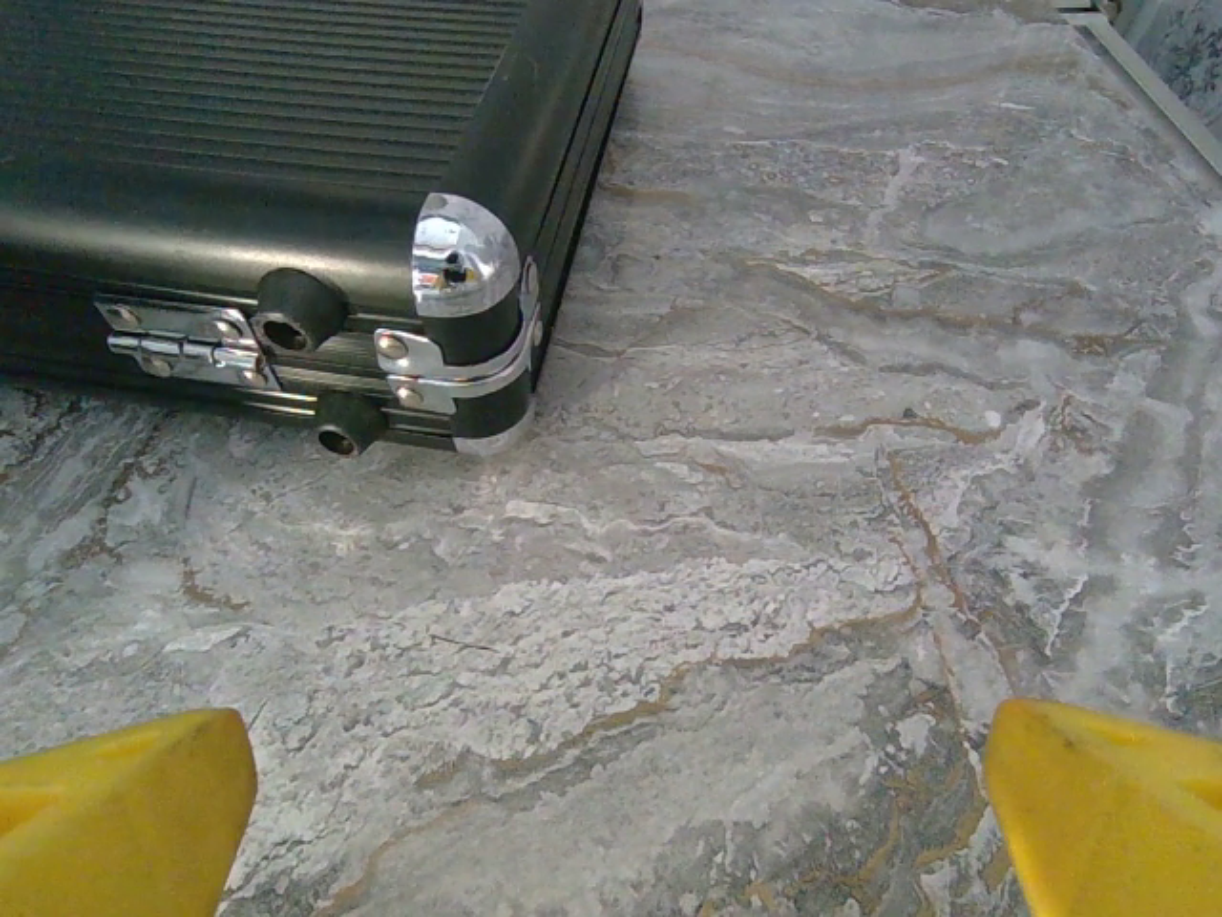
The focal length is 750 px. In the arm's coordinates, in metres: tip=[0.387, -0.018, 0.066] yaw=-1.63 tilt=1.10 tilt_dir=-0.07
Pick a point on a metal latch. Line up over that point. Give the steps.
Metal latch: pixel (197, 342)
Going straight down, the gripper lands at: (618, 828)
Gap right in the picture ≈ -0.083 m
Gap up in the picture ≈ 0.080 m
Picture right, in the arm's axes = (cos(yaw), sin(yaw)) = (cos(-1.63), sin(-1.63)) = (-0.059, -0.998)
Picture up, in the arm's axes = (-sin(yaw), cos(yaw)) = (0.998, -0.059)
Move = gap right · picture right + gap up · picture up = -0.083 · (-0.059, -0.998) + 0.080 · (0.998, -0.059) = (0.085, 0.078) m
New position = tip + move = (0.387, -0.018) + (0.085, 0.078) = (0.472, 0.060) m
Length of the move = √(0.085² + 0.078²) = 0.115 m
Lined up before the move (within 0.02 m)? 0.115 ≥ 0.02, so no
